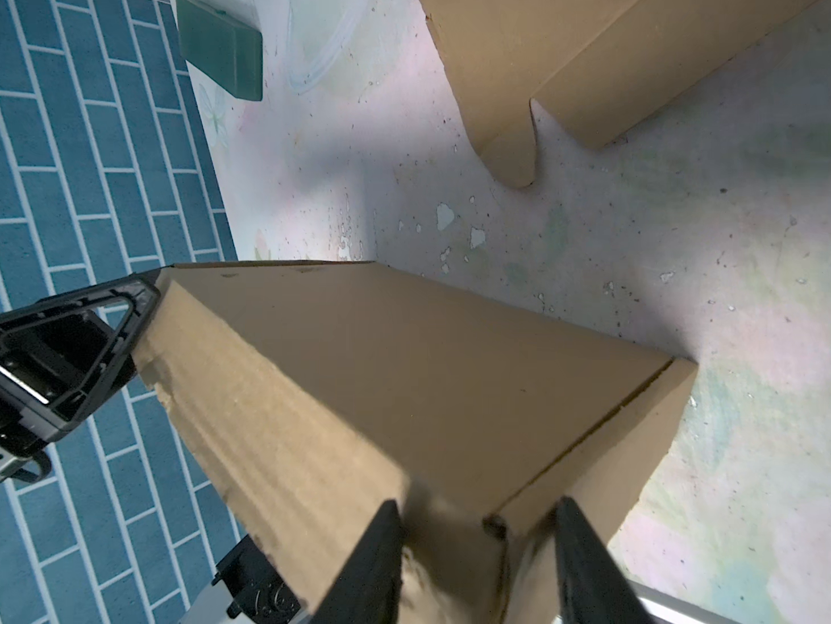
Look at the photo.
Query: In this image, would the box at (352, 385) be right or left of the cardboard at (587, 28)?
Result: Left
Query: Assuming the cardboard at (587, 28) stays put, should the box at (352, 385) be carried down or up in the picture to reach it?
Result: Up
Query: The box at (352, 385) is fixed in place. Closer to the camera or farther from it: which way does the cardboard at (587, 28) have to go to reach it?
Result: Closer
